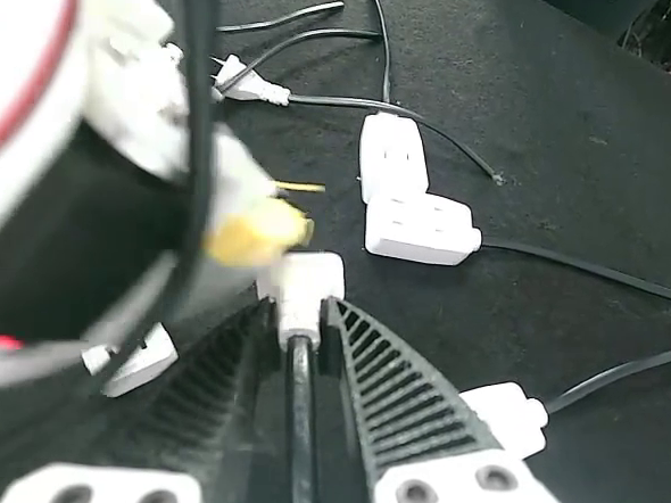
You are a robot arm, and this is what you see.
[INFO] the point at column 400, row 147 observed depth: 10.6 inches
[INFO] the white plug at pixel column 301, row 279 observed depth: 5.5 inches
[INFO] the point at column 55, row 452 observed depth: 7.6 inches
